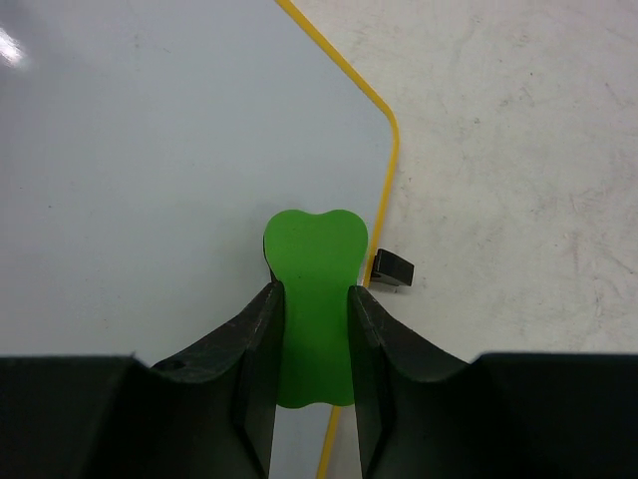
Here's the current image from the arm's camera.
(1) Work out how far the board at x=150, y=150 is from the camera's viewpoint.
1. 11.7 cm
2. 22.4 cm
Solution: 2.
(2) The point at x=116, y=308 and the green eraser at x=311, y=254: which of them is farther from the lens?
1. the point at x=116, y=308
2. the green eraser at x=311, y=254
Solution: 1.
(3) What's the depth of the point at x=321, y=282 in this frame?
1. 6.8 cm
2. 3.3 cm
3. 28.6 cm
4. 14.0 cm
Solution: 4.
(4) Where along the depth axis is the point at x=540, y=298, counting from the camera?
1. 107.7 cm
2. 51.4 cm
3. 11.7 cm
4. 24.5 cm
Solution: 4.
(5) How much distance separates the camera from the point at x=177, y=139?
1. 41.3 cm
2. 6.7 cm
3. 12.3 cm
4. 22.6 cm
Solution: 4.
